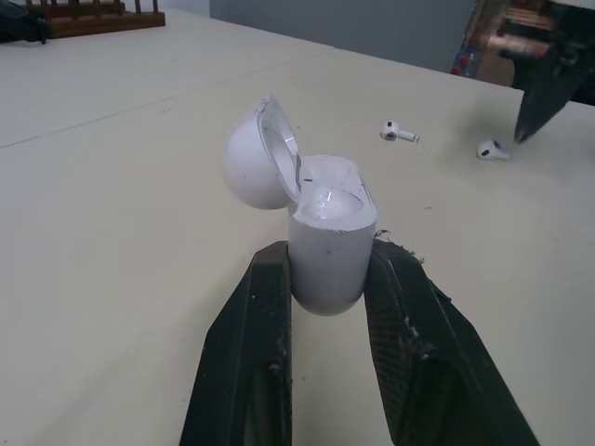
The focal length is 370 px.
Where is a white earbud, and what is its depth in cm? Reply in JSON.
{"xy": [490, 149], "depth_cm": 31.7}
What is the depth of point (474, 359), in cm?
6.0
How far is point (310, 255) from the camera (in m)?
0.081
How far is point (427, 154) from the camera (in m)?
0.305
